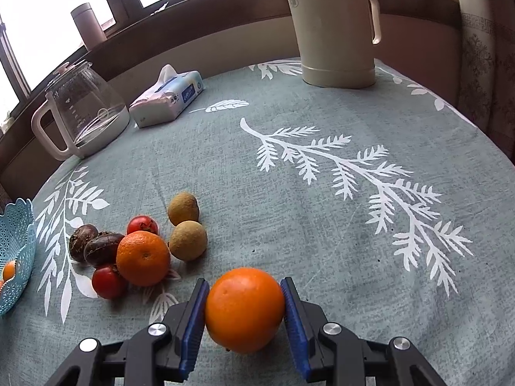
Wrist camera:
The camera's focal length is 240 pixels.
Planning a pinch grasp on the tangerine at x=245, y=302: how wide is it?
3.4 cm

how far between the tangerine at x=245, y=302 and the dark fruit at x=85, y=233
19.1 cm

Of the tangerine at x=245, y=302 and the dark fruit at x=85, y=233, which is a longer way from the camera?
The dark fruit

